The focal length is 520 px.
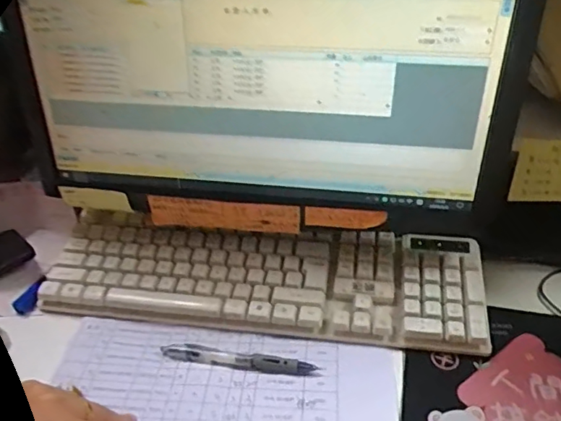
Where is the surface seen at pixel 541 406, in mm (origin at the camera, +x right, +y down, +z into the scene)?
(208, 157, 419)

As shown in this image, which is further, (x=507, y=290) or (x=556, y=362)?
(x=507, y=290)

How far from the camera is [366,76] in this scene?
0.433m

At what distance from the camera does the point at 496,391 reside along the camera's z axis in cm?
43.3

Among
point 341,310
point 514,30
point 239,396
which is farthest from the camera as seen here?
point 341,310

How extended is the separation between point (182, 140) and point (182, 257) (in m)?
0.121

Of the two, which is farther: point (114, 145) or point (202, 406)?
point (114, 145)

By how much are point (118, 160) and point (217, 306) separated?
0.556ft

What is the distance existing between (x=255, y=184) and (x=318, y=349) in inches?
6.41

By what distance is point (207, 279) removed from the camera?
0.513 m

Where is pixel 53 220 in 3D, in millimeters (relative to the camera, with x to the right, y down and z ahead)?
(-259, 11, 599)

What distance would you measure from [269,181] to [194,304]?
136 millimetres

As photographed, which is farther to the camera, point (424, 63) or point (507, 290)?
point (507, 290)

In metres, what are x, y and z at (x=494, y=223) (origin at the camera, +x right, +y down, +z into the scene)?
(0.228, 0.014, 0.560)

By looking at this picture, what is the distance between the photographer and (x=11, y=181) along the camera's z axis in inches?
22.59

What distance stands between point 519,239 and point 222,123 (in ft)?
1.128

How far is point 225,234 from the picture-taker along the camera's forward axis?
1.768ft

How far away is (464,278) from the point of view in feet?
1.619

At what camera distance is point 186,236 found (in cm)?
55.1

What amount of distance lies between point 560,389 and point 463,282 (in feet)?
0.380

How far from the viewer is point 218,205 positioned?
0.505 meters

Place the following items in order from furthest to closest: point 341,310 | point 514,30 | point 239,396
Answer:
1. point 341,310
2. point 239,396
3. point 514,30

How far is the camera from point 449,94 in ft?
1.395
